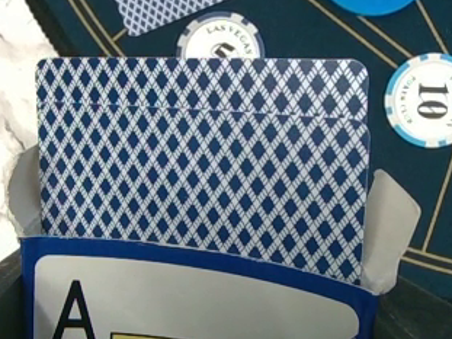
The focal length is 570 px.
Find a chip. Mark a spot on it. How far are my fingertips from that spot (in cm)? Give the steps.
Where the fingertips would meet: at (197, 237), depth ≈ 14.9 cm
Chip: at (433, 99), depth ≈ 24.3 cm
Ahead = object depth − fingertip depth = 24.3 − 14.9 = 9.4 cm
Right of the fingertips ≈ 9.7 cm
Down from the fingertips ≈ -4.6 cm
Total distance = √(ahead² + right² + down²) = √(9.4² + 9.7² + (-4.6)²) = 14.3 cm
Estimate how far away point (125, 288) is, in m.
0.102
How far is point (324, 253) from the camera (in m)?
0.097
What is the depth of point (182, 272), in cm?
10.1
